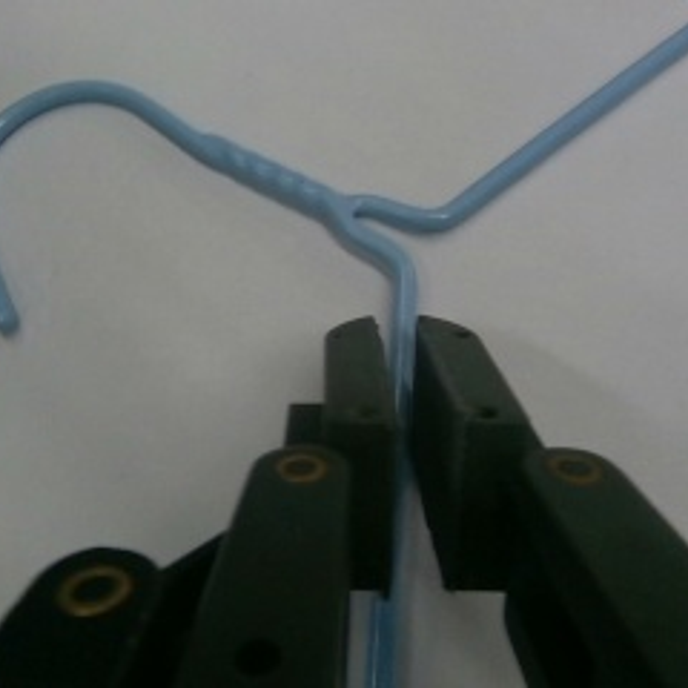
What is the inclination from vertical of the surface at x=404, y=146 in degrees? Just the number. 90
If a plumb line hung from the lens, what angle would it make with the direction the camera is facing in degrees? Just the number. 20
